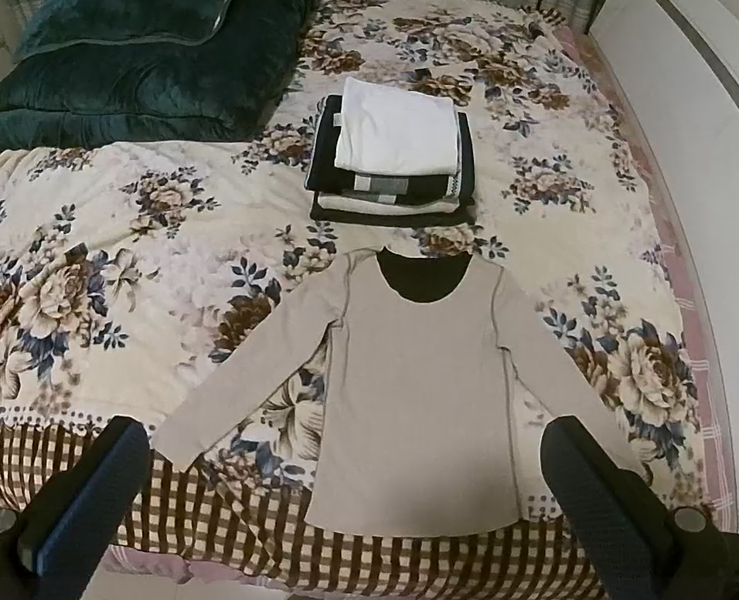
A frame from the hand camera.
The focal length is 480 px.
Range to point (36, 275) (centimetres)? 77.1 cm
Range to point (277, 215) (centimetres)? 87.6 cm
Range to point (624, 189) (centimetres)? 96.1 cm
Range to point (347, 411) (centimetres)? 70.7 cm
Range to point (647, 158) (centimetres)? 105.2 cm
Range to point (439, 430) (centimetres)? 70.1 cm
